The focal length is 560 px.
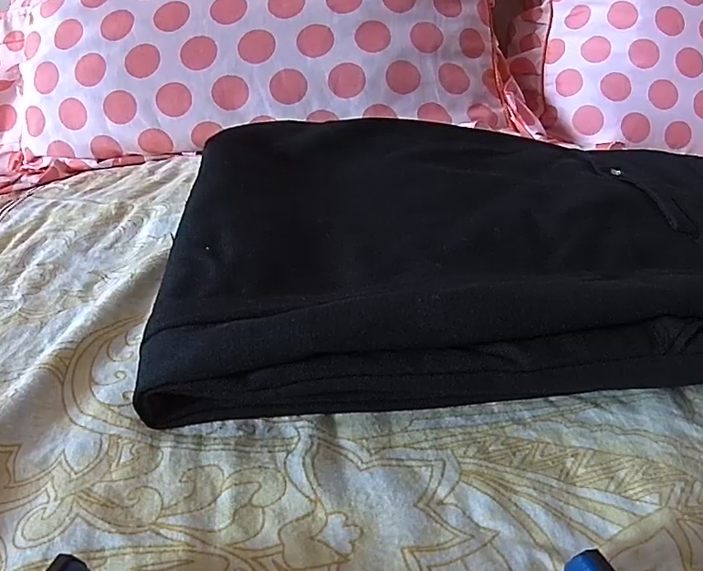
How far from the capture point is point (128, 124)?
0.415 meters

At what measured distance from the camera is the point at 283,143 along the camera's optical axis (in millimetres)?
294

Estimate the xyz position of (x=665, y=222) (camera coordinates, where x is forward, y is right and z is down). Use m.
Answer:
(0.241, 0.150, -0.038)

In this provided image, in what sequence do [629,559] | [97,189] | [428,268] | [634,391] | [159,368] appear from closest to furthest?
[629,559] < [159,368] < [634,391] < [428,268] < [97,189]

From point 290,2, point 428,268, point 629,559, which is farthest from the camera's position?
point 290,2

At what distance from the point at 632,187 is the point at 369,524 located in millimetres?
229

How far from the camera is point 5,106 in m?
0.449

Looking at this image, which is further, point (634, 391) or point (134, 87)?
point (134, 87)

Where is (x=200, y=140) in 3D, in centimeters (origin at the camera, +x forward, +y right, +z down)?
(42.4, -11.6, -11.8)

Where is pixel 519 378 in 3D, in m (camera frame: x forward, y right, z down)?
(0.150, 0.047, 0.025)

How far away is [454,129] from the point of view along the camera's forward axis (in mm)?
324

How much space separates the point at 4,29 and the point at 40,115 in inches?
5.74

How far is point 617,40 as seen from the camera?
43.1 cm

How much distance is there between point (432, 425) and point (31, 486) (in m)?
0.113

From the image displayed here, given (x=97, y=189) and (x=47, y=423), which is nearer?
(x=47, y=423)

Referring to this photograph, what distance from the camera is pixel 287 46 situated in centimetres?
41.0

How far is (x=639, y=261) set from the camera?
212 mm

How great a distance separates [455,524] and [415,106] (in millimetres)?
372

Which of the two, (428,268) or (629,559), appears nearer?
(629,559)

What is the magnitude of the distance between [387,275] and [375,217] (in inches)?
1.83

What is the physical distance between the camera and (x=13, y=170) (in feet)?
1.449

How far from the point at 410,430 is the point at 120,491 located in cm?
8.0

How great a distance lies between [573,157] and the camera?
1.026 ft
